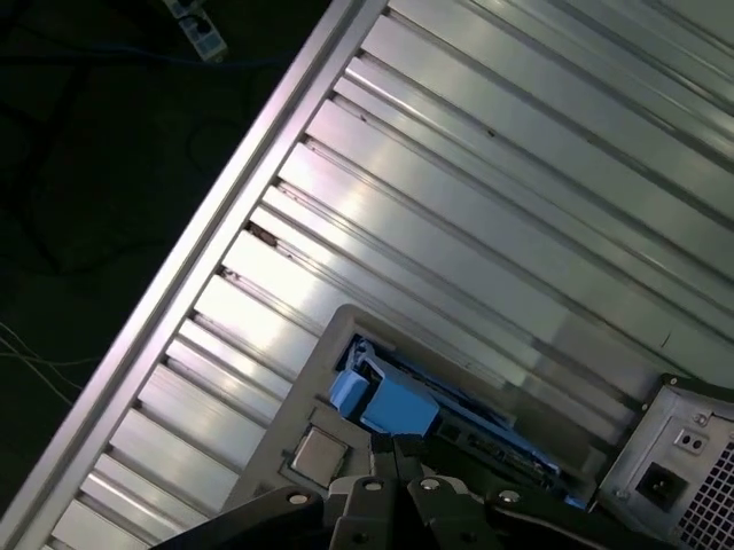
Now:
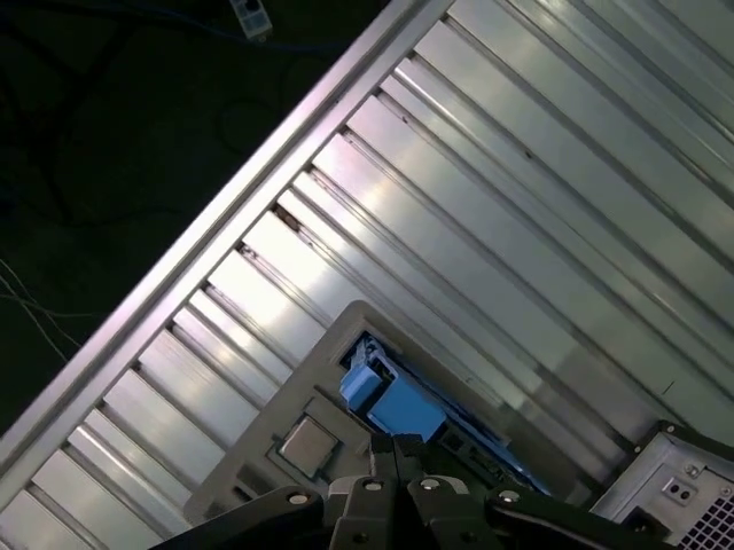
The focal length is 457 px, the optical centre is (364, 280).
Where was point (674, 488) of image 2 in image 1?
[686, 439]
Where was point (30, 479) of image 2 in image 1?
[50, 534]
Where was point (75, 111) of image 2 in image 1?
[45, 160]
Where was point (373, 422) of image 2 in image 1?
[366, 425]
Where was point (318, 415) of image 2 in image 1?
[324, 424]
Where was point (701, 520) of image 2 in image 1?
[715, 467]
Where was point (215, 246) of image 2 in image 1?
[196, 273]
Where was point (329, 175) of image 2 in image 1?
[300, 187]
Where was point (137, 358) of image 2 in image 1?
[136, 396]
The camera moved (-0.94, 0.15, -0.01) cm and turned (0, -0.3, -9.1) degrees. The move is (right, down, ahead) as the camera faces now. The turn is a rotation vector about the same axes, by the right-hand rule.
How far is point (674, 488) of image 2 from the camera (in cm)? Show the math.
Match in image 1: (686, 439)
Lens distortion: small
Corrected for the turn = (686, 439) rotated by (0, 0.3, 9.1) degrees = (660, 489)
Parallax in x = 660 - 674 = -14 px
Pixels from centre = 660 - 364 = 296 px
Depth = (focal length * move right - pixels from centre * move ahead) / parallax = (457 * (-0.94) - 296 * (-0.01)) / (-14) = (-429.58 - (-2.96)) / (-14) = -426.62 / (-14) = 30.5 cm
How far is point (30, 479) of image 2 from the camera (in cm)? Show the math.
Match in image 1: (50, 534)
Lens distortion: small
Corrected for the turn = (50, 534) rotated by (0, 0.3, 9.1) degrees = (17, 481)
Parallax in x = 17 - 30 = -13 px
Pixels from centre = 17 - 364 = -347 px
Depth = (focal length * move right - pixels from centre * move ahead) / parallax = (457 * (-0.94) - (-347) * (-0.01)) / (-13) = (-429.58 - 3.47) / (-13) = -433.05 / (-13) = 33.3 cm
